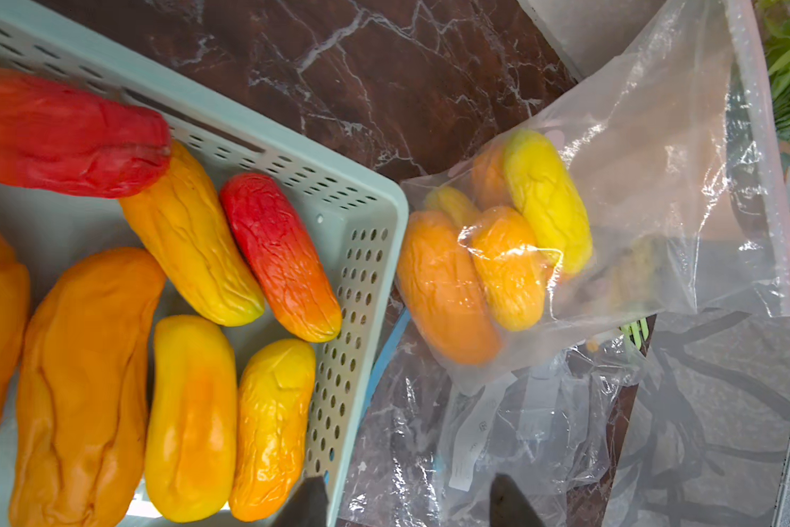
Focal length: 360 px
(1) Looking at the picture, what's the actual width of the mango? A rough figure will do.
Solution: Approximately 45 millimetres
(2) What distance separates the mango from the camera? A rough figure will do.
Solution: Approximately 240 millimetres
